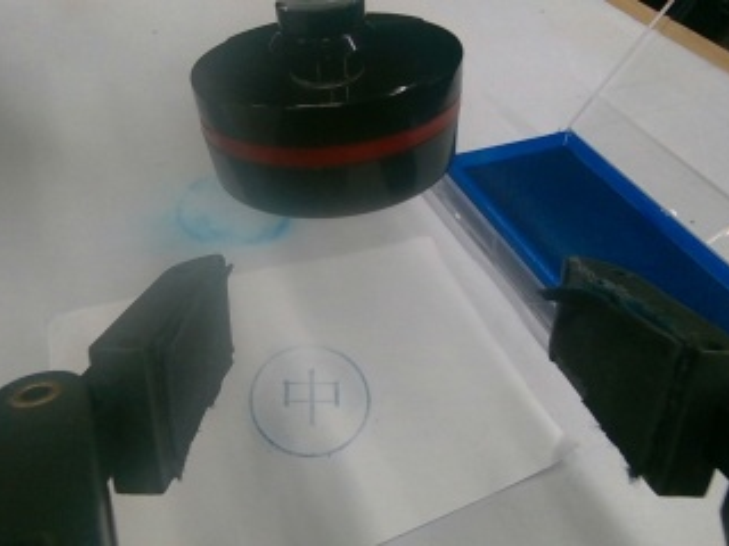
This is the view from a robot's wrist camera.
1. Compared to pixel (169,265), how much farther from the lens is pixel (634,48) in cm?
Approximately 19.5 cm.
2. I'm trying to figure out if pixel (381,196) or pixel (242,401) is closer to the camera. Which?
It looks like pixel (381,196) is nearer.
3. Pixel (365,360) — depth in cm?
It's roughly 17.4 cm from the lens.
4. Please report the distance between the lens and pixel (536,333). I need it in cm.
Approximately 19.3 cm.
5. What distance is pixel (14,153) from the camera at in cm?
21.7 cm or so.
